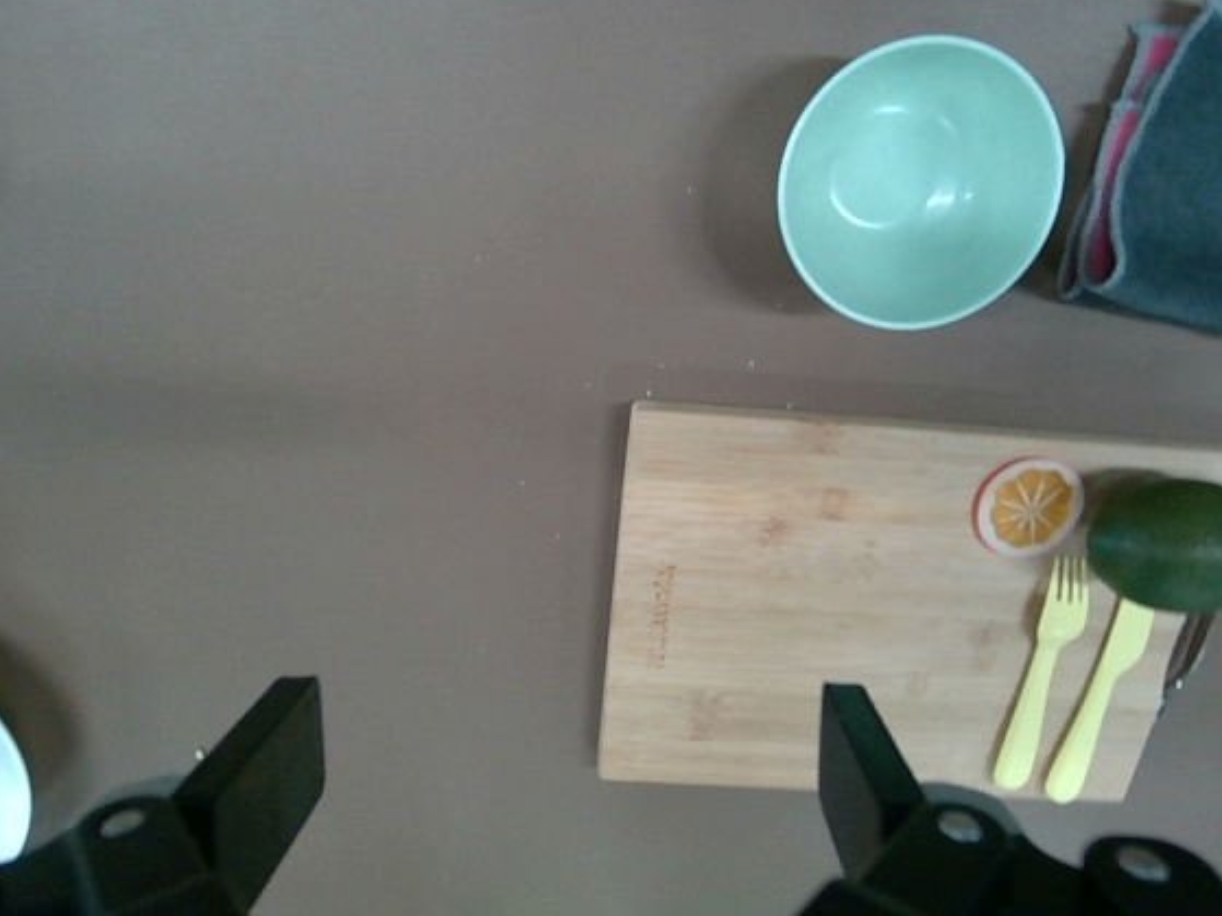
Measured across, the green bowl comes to 11.6 cm.
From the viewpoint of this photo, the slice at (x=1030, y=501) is 44.0 cm away.
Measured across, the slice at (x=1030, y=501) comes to 5.6 cm.
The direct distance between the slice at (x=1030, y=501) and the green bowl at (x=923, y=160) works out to 18.8 cm.
